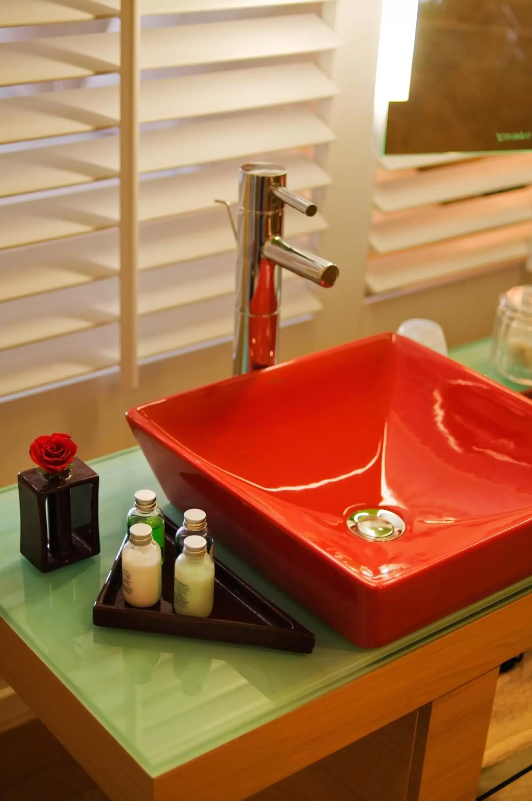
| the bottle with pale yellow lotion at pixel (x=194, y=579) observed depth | 1.4 meters. |
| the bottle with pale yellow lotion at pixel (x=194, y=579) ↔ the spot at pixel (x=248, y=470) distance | 0.2 meters. |
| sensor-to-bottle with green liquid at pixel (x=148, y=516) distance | 1.4 meters. |
